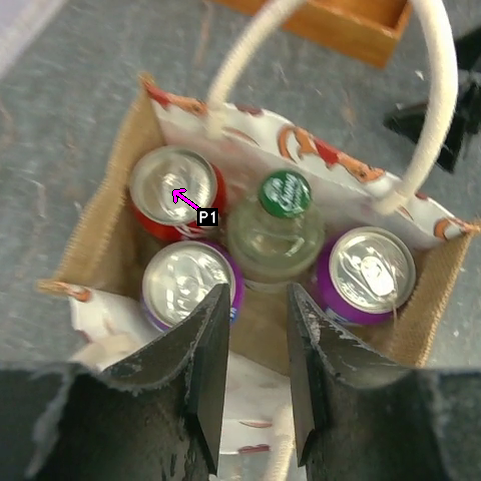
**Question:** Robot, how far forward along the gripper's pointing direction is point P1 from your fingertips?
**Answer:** Approximately 10.3 cm

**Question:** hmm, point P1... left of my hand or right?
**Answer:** Left

